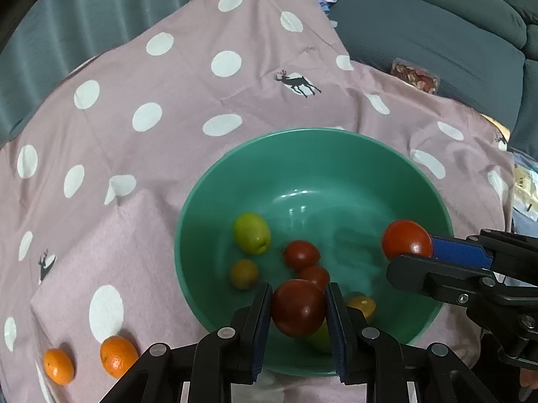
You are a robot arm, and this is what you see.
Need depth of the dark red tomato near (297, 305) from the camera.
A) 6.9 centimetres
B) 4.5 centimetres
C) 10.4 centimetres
C
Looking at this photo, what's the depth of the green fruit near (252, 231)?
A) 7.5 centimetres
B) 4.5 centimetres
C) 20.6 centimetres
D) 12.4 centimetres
C
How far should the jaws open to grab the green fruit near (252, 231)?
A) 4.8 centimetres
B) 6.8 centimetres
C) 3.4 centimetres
C
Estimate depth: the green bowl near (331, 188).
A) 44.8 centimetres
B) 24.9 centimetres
B
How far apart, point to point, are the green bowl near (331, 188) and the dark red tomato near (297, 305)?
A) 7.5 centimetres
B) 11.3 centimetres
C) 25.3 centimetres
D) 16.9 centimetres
D
